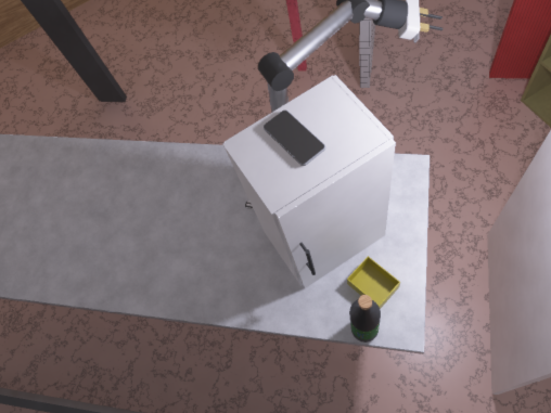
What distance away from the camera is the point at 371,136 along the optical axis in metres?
1.03

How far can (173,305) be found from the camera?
1.49 m

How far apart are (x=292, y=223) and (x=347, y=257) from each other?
44.8 centimetres

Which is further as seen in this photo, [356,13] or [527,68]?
[527,68]

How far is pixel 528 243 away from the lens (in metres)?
1.50

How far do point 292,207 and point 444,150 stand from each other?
4.971ft

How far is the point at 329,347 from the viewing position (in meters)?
1.98

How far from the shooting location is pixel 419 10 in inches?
51.05

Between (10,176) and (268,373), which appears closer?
(10,176)

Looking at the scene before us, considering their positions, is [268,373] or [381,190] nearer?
[381,190]

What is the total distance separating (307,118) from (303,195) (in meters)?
0.19

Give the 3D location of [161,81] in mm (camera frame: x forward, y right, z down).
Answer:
(2734, -640, -699)

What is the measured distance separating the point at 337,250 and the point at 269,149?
0.42m

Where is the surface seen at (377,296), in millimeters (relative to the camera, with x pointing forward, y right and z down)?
(1399, 292, 256)

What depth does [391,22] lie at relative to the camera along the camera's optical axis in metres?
1.26

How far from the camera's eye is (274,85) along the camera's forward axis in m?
1.11

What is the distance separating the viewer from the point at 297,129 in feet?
3.46

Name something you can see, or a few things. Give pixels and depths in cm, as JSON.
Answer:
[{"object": "phone", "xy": [294, 138], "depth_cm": 104.5}, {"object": "bottle", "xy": [364, 319], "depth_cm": 116.3}, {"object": "bin", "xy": [373, 282], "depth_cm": 141.8}]
